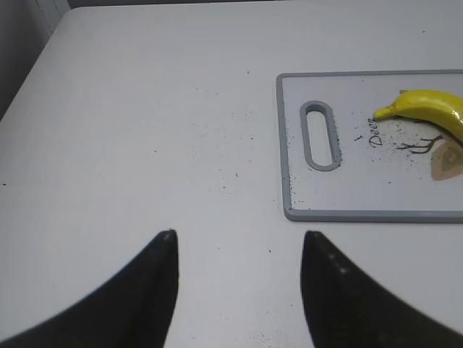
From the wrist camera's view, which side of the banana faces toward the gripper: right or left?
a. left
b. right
a.
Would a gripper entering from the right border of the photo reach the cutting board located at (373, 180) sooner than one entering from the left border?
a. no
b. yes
b.
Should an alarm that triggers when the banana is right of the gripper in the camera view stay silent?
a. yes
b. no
b.
